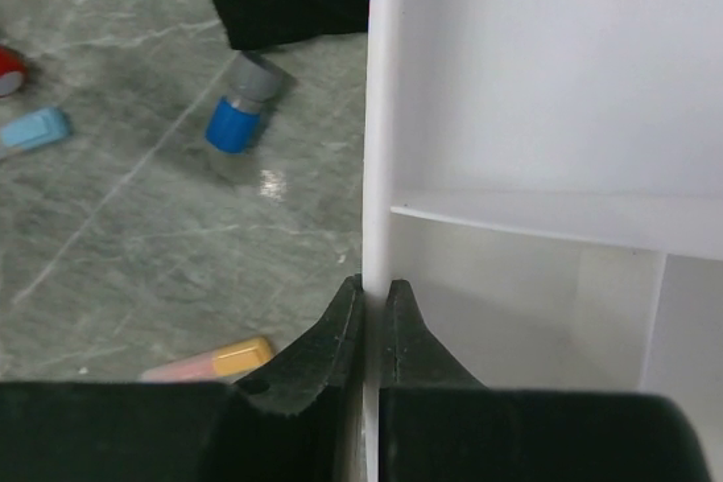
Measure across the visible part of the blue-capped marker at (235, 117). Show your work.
Physical size ~ 6.7 cm
Edge pixels: (220, 149), (264, 60)
Size in pixels = sqrt((264 - 220)**2 + (149 - 60)**2) = 99 px
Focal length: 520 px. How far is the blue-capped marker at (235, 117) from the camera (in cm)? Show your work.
Distance = focal length * physical size / size in pixels = 520 * 6.7 / 99 = 35.2 cm
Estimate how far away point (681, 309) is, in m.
0.17
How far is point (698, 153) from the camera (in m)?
0.17
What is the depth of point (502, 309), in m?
0.17
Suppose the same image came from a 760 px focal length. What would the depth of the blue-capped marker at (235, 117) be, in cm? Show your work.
Distance = focal length * physical size / size in pixels = 760 * 6.7 / 99 = 51.4 cm
